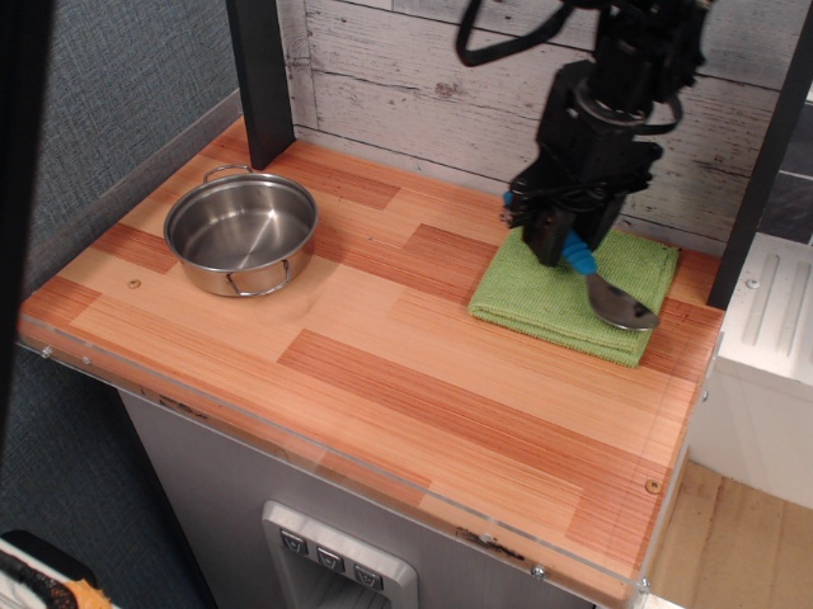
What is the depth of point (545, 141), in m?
0.439
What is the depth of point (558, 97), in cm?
41.7
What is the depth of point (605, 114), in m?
0.387
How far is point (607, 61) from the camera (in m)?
0.378
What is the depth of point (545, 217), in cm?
43.7
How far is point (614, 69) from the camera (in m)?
0.377
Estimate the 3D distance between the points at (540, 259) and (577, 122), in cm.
8.9
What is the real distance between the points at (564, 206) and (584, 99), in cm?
6.2
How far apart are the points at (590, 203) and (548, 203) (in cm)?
3.6
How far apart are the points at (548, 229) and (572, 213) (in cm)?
1.6
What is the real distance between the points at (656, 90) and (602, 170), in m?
0.055
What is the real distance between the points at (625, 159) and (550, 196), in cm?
5.2
